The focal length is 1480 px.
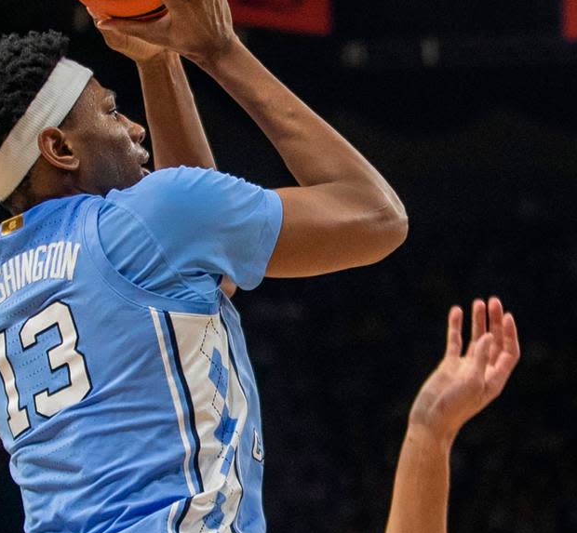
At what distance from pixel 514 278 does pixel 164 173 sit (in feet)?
45.3

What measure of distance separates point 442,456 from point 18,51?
3.83 feet

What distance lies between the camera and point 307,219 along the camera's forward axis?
99.7 inches

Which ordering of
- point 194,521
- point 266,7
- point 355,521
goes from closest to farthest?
1. point 194,521
2. point 266,7
3. point 355,521

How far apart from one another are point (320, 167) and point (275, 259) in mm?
189

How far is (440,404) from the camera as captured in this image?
3019 millimetres

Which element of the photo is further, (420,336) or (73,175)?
(420,336)

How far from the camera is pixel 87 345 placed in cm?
245

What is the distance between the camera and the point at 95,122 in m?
2.66

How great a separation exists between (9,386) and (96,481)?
283 millimetres

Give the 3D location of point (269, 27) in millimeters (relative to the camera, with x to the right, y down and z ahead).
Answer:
(-107, -1359, 8451)

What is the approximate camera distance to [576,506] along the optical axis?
13.3 m

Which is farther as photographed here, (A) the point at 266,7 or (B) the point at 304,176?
(A) the point at 266,7

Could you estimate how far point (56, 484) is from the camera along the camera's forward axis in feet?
8.04

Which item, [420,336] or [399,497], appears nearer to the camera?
[399,497]

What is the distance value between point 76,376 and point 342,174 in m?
0.58

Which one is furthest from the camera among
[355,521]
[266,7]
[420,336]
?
[420,336]

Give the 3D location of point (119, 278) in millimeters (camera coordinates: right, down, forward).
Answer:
(-276, 20, 2439)

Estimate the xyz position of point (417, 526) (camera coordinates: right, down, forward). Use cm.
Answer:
(27, 54, 307)

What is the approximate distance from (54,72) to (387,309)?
43.8ft

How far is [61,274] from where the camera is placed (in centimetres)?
249

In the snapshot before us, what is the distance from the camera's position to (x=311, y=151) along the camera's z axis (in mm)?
2611

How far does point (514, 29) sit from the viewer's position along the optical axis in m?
13.1
